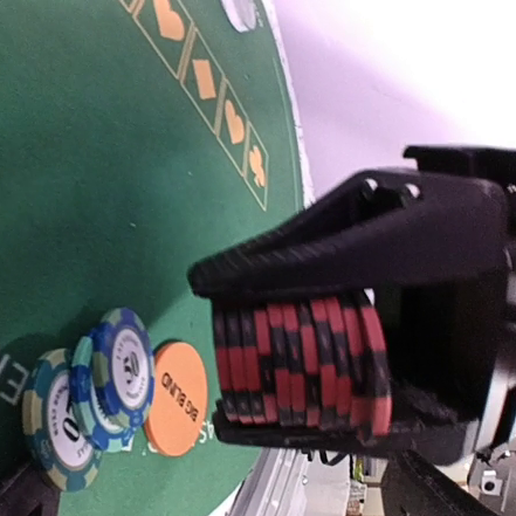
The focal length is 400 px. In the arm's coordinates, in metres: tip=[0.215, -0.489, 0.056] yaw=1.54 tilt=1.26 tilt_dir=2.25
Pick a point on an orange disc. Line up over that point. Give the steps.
Orange disc: pixel (174, 420)
Spot straight below the gripper: (109, 459)
Error right in the image ≈ 0.051 m
Error up in the image ≈ 0.006 m
Image right, in the arm's axes = (cos(yaw), sin(yaw)) = (cos(1.54), sin(1.54)) = (0.031, 1.000)
Image up, in the arm's axes = (-sin(yaw), cos(yaw)) = (-1.000, 0.031)
Move = error right × image right + error up × image up = 0.051 × (0.031, 1.000) + 0.006 × (-1.000, 0.031) = (-0.004, 0.051) m
Target = tip + move = (0.215, -0.489) + (-0.004, 0.051) = (0.211, -0.438) m
Distance to move = √((-0.004)² + 0.051²) = 0.051 m
Lined up to begin with (within 0.02 m)? 0.051 ≥ 0.02, so no
